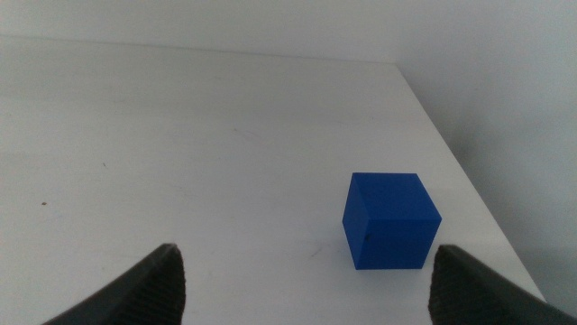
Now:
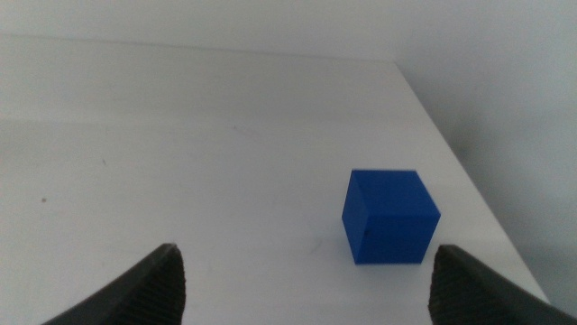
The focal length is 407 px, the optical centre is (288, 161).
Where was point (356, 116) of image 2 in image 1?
[356, 119]
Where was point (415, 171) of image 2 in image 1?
[415, 175]
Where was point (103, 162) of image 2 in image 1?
[103, 164]
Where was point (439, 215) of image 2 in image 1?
[440, 219]
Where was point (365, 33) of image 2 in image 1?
[365, 35]
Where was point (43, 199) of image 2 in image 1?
[43, 203]
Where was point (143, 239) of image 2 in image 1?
[143, 243]
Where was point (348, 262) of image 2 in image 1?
[349, 266]
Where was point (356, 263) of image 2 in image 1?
[357, 267]
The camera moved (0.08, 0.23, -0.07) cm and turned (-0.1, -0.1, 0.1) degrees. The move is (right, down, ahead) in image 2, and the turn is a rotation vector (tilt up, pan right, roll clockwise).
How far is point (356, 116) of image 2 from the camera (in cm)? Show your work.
Match in image 1: (356, 119)
Lens distortion: small
With the camera's turn undone = (356, 119) rotated by (0.1, 0.1, -0.1) degrees = (357, 118)
Shift in y = 118 − 116 = 2 px, too small to triangulate
Estimated depth ≈ 48.5 cm
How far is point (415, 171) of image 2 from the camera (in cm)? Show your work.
Match in image 1: (415, 175)
Lens distortion: small
With the camera's turn undone = (415, 175) rotated by (0.1, 0.1, -0.1) degrees = (416, 174)
Shift in y = 174 − 171 = 3 px, too small to triangulate
Estimated depth ≈ 30.9 cm
